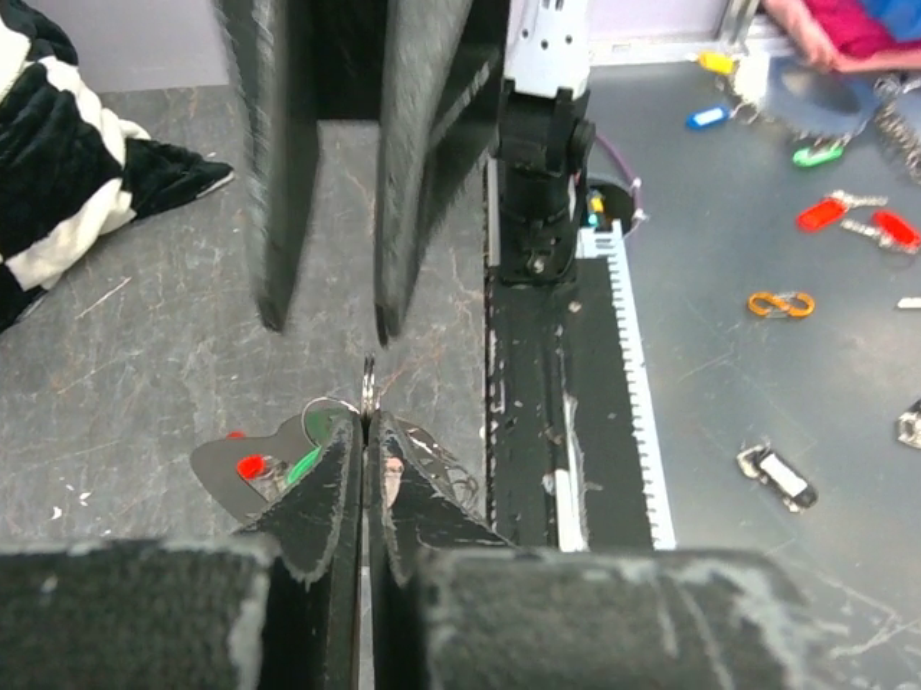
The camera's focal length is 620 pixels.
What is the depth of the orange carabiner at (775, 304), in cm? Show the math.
True span ≈ 5.6 cm
Endpoints: (747, 304), (815, 304)
Span in the image = 815 - 747 = 68 px
Depth = focal length * true span / span in the image = 620 * 5.6 / 68 = 51.1 cm
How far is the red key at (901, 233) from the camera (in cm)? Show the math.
True span ≈ 4.7 cm
Endpoints: (876, 212), (918, 247)
Span in the image = sqrt((918 - 876)^2 + (247 - 212)^2) = 55 px
Depth = focal length * true span / span in the image = 620 * 4.7 / 55 = 53.0 cm
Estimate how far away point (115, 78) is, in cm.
88.2
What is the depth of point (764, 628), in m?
0.031
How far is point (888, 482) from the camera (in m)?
0.442
